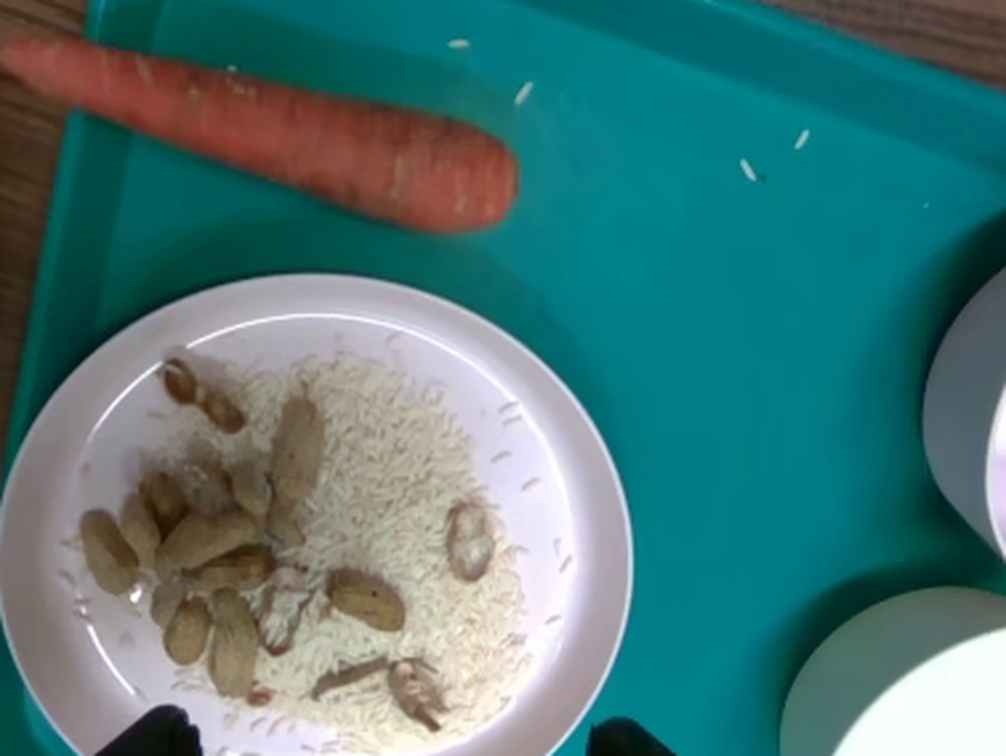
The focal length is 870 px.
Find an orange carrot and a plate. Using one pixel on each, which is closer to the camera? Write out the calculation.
Orange carrot: pixel (408, 166), depth ≈ 21.3 cm
Plate: pixel (267, 323), depth ≈ 24.3 cm
Comparison: 21.3 < 24.3
Closer to the camera: orange carrot
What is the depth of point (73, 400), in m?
0.24
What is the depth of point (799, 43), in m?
0.23
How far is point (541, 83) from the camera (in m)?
0.23
